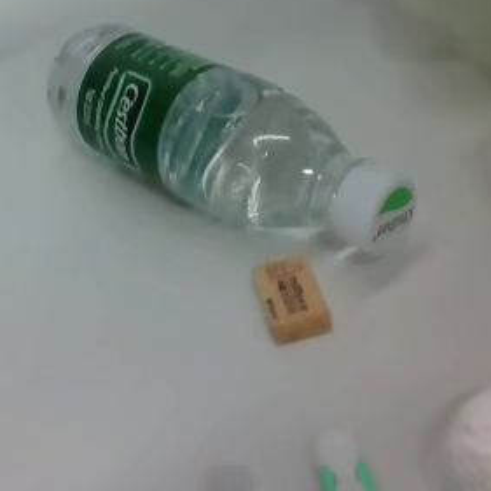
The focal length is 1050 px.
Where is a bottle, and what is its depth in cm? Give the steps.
Pixel: (205, 130)
Endpoints: (199, 210), (264, 80)
Apparent size = √((264 - 199)² + (210 - 80)²) = 145 px
True size ≈ 6.0 cm
Depth = focal length · true size / apparent size = 1050 · 6.0 / 145 = 43.4 cm
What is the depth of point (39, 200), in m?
0.496
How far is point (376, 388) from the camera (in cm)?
37.1
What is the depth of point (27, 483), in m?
0.374
